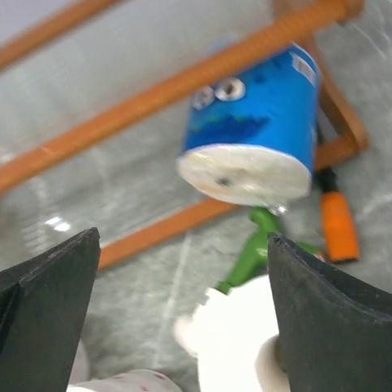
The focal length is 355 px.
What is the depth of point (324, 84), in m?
0.342
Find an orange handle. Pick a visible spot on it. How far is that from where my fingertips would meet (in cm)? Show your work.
Where the fingertips would meet: pixel (180, 239), depth ≈ 14.9 cm
Orange handle: pixel (338, 222), depth ≈ 31.4 cm
Ahead = object depth - fingertip depth = 31.4 - 14.9 = 16.5 cm
Right of the fingertips ≈ 13.4 cm
Down from the fingertips ≈ 0.6 cm
Distance = √(ahead² + right² + down²) = √(16.5² + 13.4² + 0.6²) = 21.3 cm
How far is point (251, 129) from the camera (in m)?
0.247
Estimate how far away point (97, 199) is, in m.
0.428
